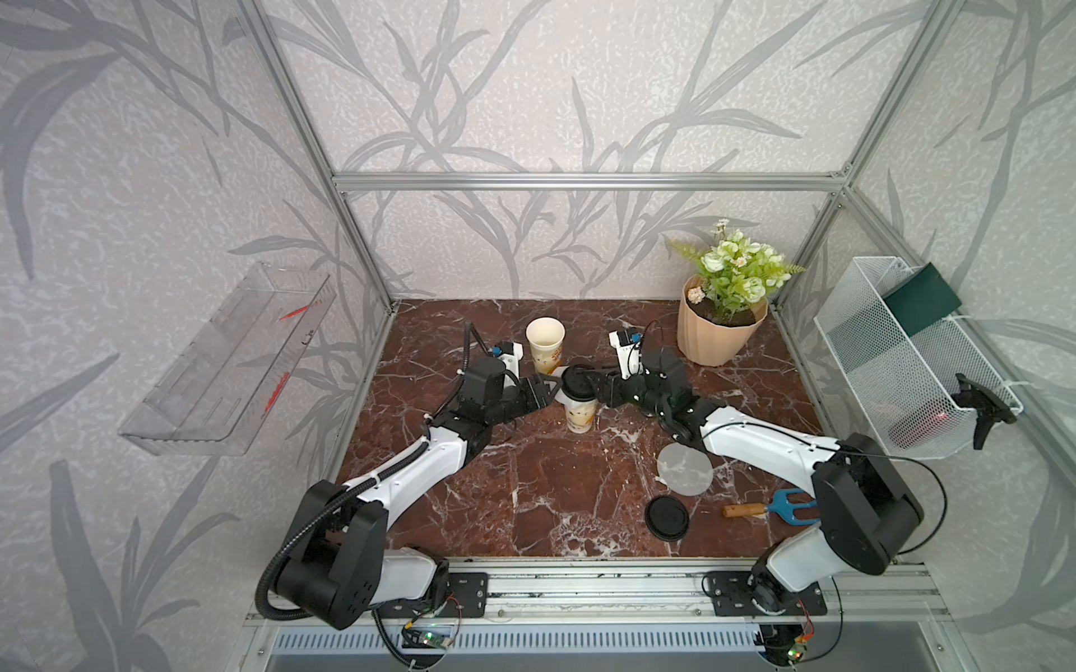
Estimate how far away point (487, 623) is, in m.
0.729
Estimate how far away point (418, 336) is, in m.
1.155
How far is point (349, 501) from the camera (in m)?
0.446
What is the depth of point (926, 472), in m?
0.446
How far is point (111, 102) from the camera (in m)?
0.515
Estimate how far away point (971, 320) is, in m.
0.686
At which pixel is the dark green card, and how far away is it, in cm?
(921, 301), 72.9 cm
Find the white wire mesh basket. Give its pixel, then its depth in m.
(915, 376), 0.650 m
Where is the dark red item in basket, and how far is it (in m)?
(907, 431), 0.671 m
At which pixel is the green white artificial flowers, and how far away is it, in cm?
(738, 272), 85.7 cm
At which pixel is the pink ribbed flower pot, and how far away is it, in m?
(706, 335), 0.972 m
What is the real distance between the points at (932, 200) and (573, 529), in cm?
92.7
